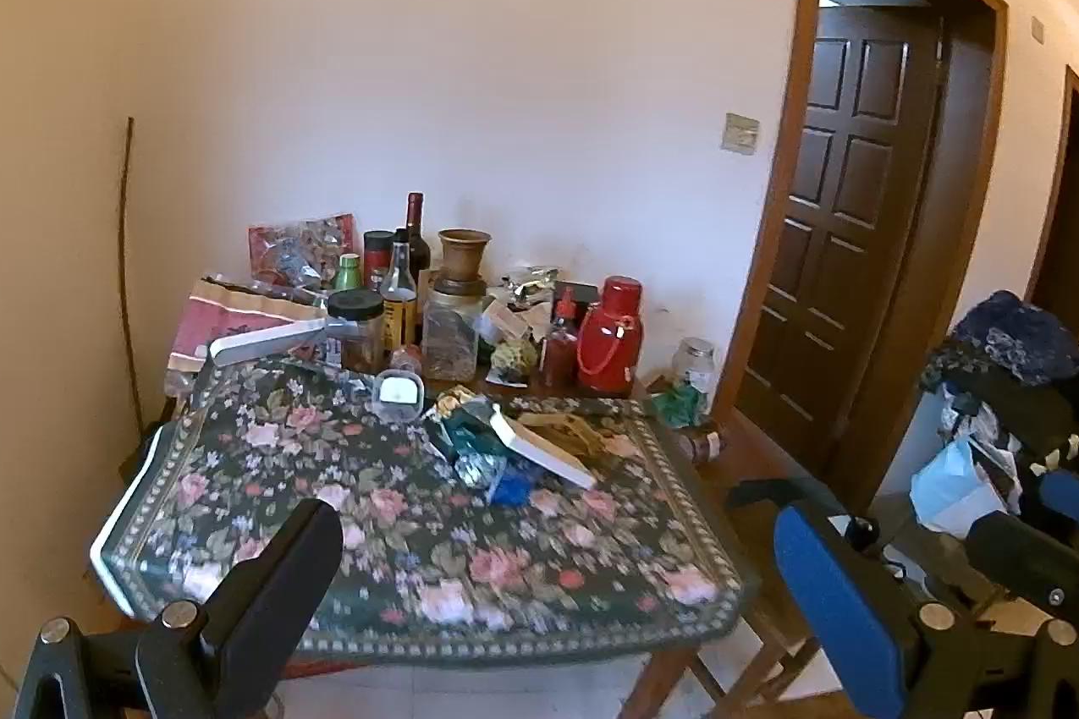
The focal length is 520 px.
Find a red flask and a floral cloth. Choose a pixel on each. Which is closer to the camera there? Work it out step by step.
Red flask: at (610, 329), depth ≈ 82.4 cm
Floral cloth: at (620, 566), depth ≈ 52.9 cm
Comparison: 52.9 < 82.4
Closer: floral cloth
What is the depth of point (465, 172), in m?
1.004
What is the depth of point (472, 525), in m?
0.558
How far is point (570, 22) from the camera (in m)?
0.892
